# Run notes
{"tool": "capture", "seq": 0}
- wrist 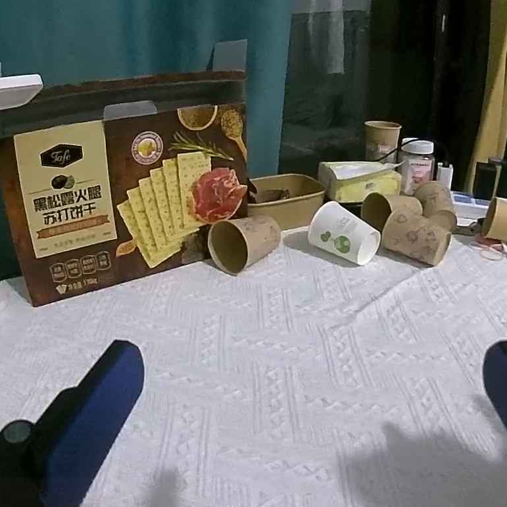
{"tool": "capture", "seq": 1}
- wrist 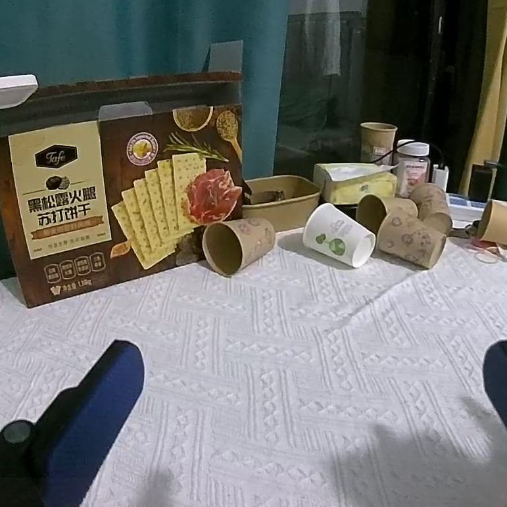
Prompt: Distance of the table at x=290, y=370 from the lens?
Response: 14.8 inches

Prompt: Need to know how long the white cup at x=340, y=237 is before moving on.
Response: 4.0 inches

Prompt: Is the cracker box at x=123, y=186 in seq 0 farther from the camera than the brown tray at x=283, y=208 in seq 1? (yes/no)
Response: no

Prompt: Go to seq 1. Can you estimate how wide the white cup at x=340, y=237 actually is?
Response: 2.5 inches

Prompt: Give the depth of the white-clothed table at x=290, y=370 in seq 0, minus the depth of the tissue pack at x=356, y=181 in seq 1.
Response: -11.7 inches

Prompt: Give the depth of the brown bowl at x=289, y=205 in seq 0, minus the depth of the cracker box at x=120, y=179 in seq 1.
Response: 7.7 inches

